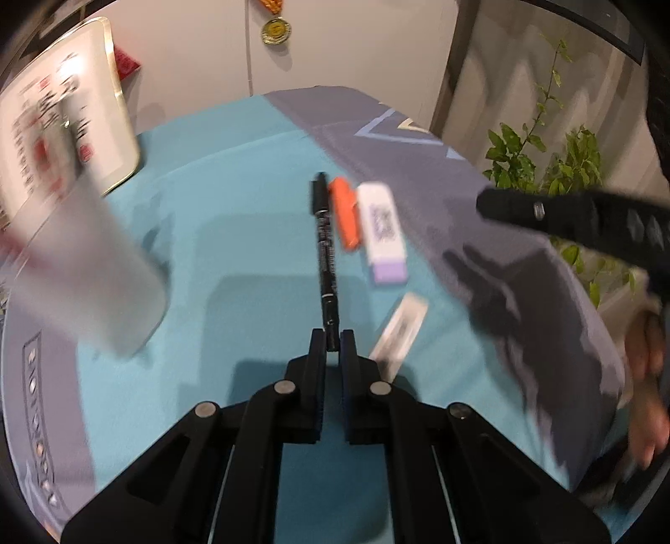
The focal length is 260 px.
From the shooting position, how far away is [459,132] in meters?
0.683

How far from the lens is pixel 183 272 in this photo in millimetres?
144

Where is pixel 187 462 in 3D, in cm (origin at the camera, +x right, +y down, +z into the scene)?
(-3.6, 4.6, 4.2)

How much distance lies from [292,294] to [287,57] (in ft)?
1.797

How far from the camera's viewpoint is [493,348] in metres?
0.128

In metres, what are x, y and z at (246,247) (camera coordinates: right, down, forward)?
(-0.058, -0.017, 0.158)

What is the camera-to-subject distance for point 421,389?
115 mm

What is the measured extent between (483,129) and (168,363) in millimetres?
874

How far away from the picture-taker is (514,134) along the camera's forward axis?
31.3cm

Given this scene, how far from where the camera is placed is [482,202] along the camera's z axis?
115mm

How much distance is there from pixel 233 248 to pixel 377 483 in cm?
15.7

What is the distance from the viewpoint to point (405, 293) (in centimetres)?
14.6

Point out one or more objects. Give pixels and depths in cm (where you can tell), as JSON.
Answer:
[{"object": "black pen", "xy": [325, 247], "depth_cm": 15.3}, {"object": "frosted pen cup", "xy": [88, 268]}, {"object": "orange marker", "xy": [346, 213], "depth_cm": 16.5}]

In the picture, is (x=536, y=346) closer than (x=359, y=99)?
Yes

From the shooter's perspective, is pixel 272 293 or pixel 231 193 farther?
pixel 231 193

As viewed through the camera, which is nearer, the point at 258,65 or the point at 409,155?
the point at 409,155

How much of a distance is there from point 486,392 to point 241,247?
17.2cm

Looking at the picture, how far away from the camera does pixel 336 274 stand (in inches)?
5.92
